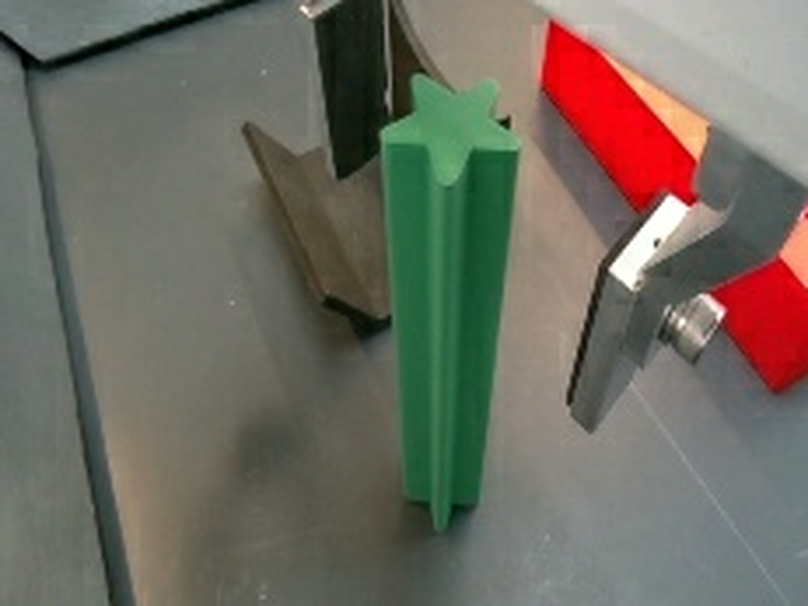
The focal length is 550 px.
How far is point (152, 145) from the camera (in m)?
0.37
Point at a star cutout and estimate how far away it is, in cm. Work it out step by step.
Position in the image: (452, 124)
Edges: (397, 147), (495, 100)
Apparent size = √((495 − 397)² + (147 − 100)²) = 109 px
Physical size ≈ 2.8 cm
Depth = focal length × physical size / apparent size = 550 × 2.8 / 109 = 14.1 cm
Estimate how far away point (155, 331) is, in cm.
29.8
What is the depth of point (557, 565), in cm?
24.1
